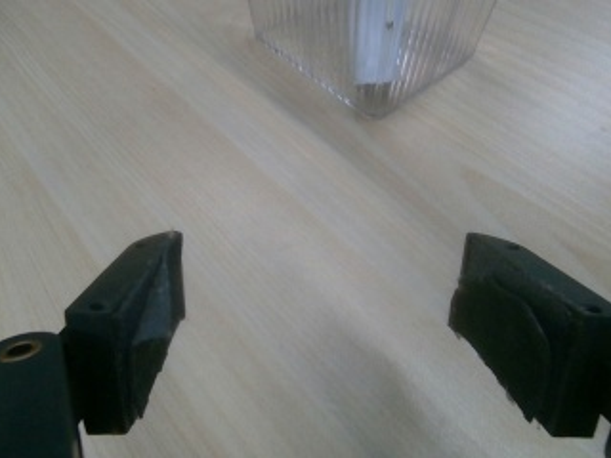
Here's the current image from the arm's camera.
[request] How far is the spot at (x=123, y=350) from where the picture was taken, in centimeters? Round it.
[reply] 6 centimeters from the camera.
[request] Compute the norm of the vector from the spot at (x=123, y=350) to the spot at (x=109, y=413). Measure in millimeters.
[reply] roughly 12 millimeters
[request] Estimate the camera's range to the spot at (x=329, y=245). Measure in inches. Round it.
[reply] It's roughly 7 inches from the lens.
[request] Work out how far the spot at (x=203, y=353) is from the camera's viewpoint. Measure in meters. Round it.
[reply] That's 0.15 meters.
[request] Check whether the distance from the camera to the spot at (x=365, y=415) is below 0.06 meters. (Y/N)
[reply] N
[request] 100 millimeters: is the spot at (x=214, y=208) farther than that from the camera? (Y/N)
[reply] Y
